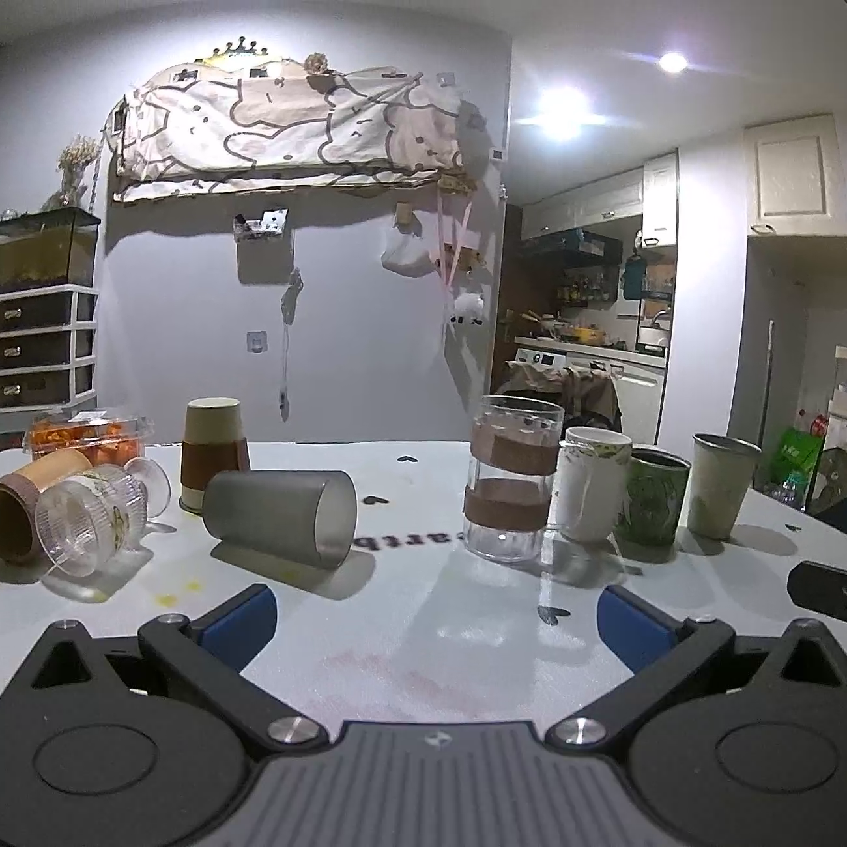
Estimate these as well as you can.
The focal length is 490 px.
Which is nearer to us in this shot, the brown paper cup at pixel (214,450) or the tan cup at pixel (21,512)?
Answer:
tan cup
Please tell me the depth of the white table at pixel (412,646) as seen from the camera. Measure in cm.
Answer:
28.1
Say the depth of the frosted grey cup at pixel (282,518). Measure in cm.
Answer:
33.2
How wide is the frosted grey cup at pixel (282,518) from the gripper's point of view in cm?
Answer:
6.6
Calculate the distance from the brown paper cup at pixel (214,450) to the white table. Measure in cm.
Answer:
27.3
